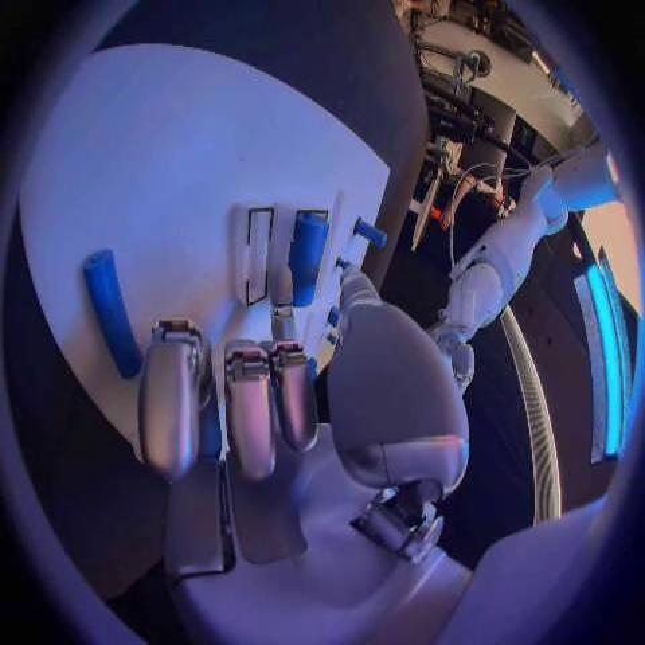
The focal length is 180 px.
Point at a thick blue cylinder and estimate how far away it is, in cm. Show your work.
Location: (309, 231)
Edge pixels: (290, 255), (320, 261)
Size in pixels = sqrt((320 - 290)^2 + (261 - 255)^2) = 31 px
Real size ≈ 2.3 cm
Depth = focal length * real size / size in pixels = 180 * 2.3 / 31 = 13.4 cm
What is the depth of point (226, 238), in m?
0.099
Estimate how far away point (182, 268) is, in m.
0.082
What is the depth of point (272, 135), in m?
0.089
